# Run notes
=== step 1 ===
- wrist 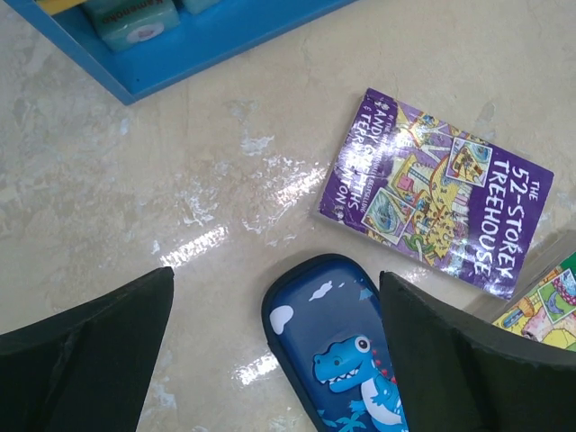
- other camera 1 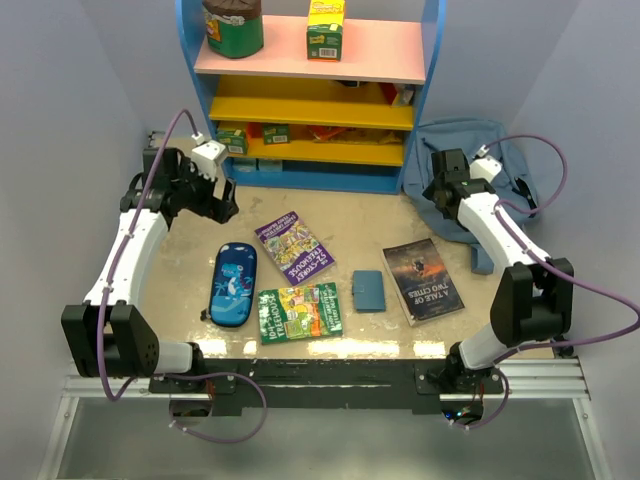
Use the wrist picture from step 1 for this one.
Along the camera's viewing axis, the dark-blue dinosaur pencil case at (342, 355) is 28.8 centimetres out.
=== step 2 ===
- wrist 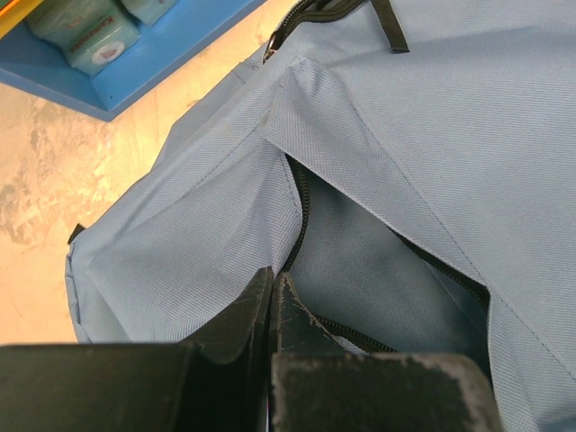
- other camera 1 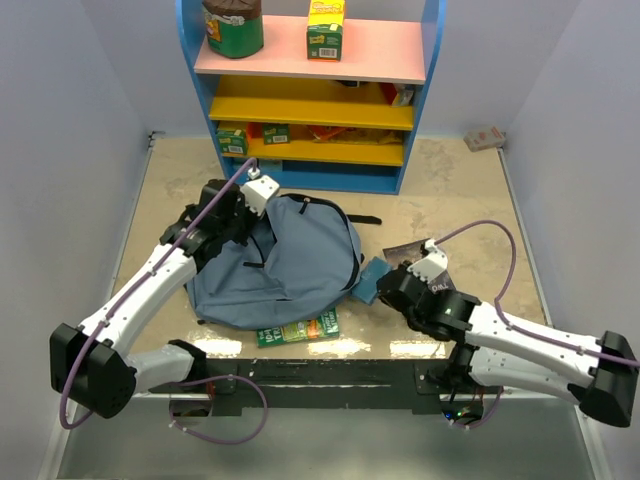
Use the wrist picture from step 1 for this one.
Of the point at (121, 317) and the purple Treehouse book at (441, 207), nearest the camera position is the point at (121, 317).
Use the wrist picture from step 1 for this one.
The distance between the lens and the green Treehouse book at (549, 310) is 31.8 centimetres.
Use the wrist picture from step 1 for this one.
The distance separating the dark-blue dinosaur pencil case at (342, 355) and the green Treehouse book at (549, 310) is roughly 19.9 centimetres.
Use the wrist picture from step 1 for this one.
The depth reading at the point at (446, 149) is 32.5 centimetres.
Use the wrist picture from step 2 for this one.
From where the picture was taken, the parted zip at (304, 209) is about 17.3 centimetres away.
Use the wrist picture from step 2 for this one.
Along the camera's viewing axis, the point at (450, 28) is 21.5 centimetres out.
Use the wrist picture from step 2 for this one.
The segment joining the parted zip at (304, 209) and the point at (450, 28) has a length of 15.1 centimetres.
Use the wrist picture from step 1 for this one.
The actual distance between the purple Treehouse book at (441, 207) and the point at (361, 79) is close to 14.6 centimetres.
